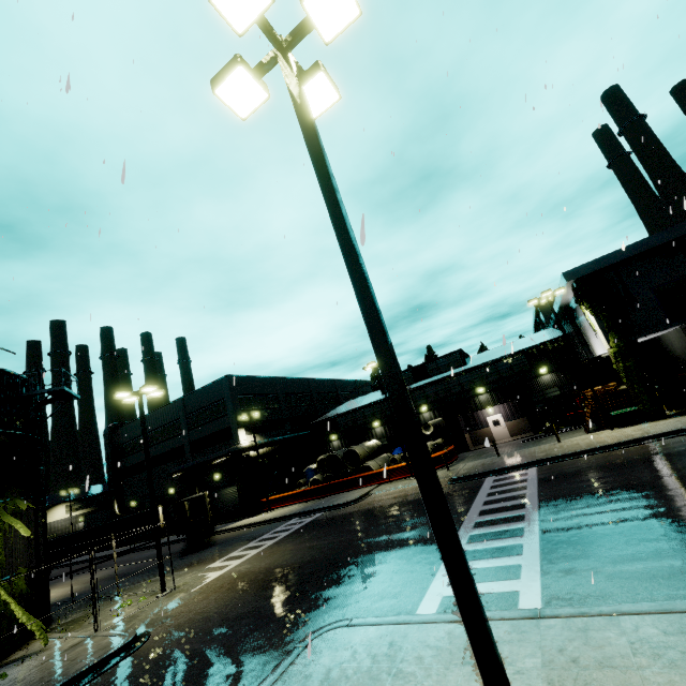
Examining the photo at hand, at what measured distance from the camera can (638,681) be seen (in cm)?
457

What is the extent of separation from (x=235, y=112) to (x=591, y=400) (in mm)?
27588

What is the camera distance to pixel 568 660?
5.24 metres

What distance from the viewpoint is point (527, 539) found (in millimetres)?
10523

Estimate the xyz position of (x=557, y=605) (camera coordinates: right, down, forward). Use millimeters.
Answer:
(4415, 5384, 7047)

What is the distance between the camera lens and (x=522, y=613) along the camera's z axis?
6.63 m

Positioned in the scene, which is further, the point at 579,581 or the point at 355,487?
the point at 355,487

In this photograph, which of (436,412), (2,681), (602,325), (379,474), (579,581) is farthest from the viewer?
(436,412)

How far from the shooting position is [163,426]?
4347 cm

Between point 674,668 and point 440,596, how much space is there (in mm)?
5084

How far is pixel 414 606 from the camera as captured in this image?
28.5ft

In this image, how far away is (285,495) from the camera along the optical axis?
3403 cm

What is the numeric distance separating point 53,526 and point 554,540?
3016 inches

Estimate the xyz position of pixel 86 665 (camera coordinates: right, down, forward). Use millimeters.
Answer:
(-7806, 9794, 10430)

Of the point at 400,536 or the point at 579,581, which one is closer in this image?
the point at 579,581

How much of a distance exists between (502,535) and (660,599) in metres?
5.42

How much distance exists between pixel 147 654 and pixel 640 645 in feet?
42.3

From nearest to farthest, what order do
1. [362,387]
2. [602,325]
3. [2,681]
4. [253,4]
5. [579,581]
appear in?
[253,4]
[579,581]
[2,681]
[602,325]
[362,387]

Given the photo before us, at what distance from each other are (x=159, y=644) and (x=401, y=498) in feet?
48.2

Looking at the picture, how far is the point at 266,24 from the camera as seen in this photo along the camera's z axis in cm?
480

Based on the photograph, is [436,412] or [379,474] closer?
[379,474]

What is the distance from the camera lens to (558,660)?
5293mm

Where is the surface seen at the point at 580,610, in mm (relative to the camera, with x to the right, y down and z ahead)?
(4313, 4858, 6230)
